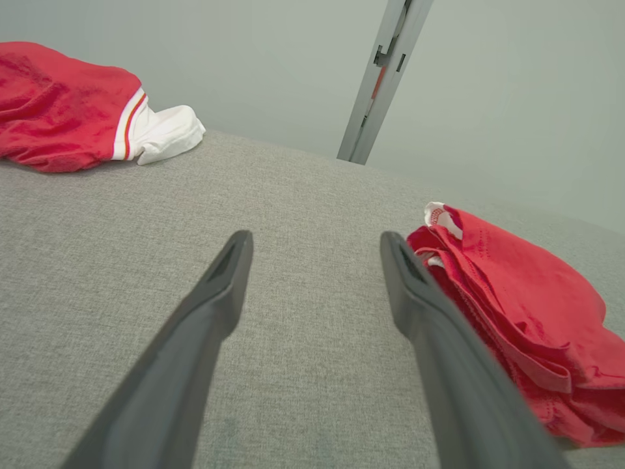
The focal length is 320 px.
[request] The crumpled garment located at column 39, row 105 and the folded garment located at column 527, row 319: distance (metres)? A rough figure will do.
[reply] 0.41 metres.
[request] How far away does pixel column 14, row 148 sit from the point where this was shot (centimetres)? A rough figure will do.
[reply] 24 centimetres.
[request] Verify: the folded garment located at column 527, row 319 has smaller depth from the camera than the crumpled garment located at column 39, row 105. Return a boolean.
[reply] True
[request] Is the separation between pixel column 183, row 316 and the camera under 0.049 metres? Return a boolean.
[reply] False
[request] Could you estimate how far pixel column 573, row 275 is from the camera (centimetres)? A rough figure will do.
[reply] 23 centimetres.
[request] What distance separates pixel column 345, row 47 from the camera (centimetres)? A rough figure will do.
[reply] 62 centimetres.
